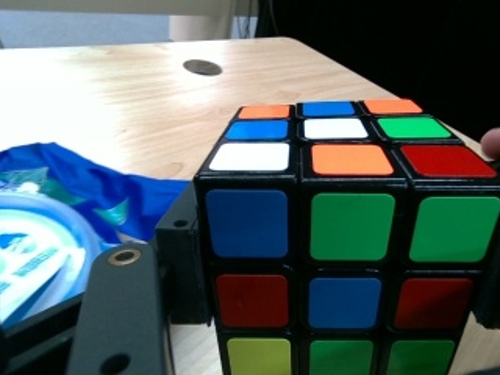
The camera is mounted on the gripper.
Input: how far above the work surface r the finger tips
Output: 11.0 cm
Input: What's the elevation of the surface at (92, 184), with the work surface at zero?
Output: 2.5 cm
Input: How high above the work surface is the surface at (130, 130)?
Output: 0.0 cm
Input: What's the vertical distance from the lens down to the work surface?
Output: 18.2 cm
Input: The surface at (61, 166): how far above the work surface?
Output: 2.9 cm
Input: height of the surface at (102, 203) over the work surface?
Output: 2.2 cm
